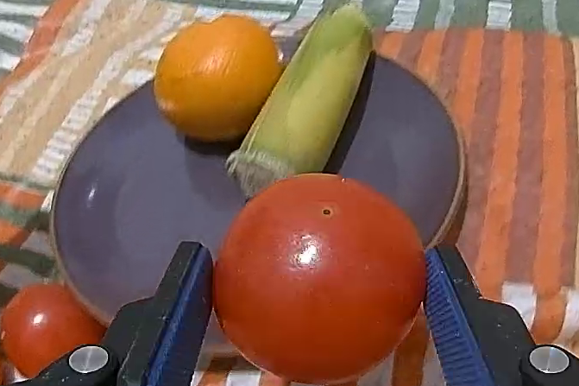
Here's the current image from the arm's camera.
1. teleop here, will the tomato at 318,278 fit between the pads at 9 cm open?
yep
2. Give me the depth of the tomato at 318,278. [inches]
4.1 in
